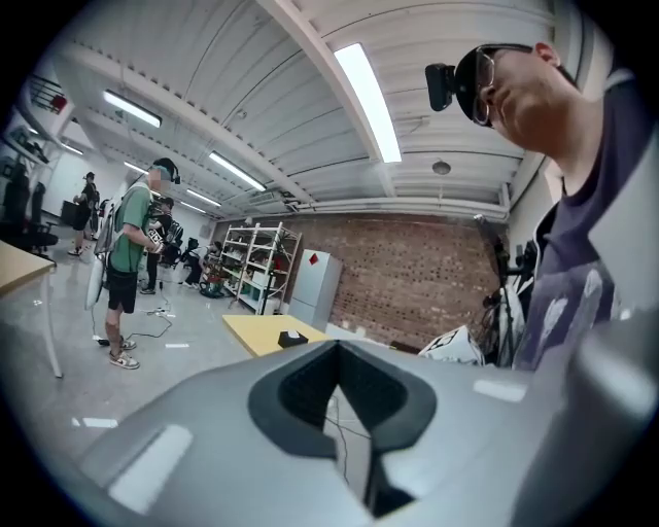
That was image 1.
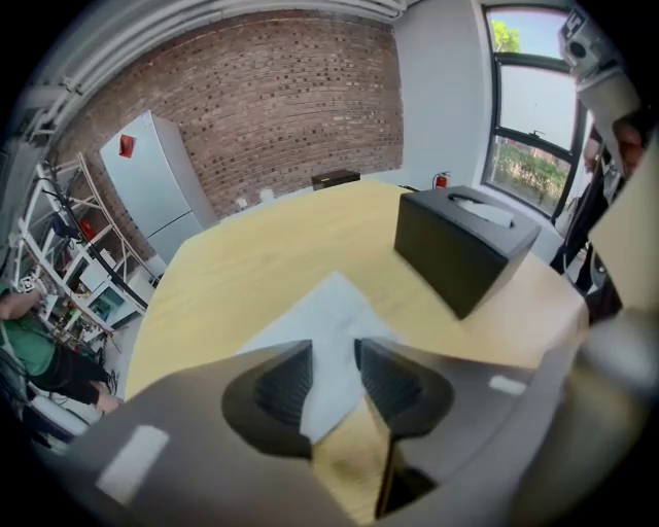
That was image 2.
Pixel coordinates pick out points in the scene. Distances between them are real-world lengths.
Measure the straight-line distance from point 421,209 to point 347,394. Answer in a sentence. The distance is about 0.17 metres.
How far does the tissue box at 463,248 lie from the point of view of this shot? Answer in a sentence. I'd say 0.10 metres.
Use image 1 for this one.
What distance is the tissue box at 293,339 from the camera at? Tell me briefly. 0.73 metres.
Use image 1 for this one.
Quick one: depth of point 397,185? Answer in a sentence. I'd say 2.29 metres.
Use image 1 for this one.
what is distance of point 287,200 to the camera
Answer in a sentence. Point 287,200 sits about 3.46 metres away.
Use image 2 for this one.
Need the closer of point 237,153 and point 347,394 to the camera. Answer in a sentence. The nearer one is point 347,394.
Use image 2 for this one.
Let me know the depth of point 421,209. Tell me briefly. Roughly 0.13 metres from the viewpoint.
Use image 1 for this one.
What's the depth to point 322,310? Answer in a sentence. The camera is 2.42 metres from point 322,310.
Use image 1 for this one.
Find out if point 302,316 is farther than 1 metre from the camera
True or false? True
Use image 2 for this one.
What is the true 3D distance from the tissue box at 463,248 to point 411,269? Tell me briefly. About 0.07 metres, straight-line.
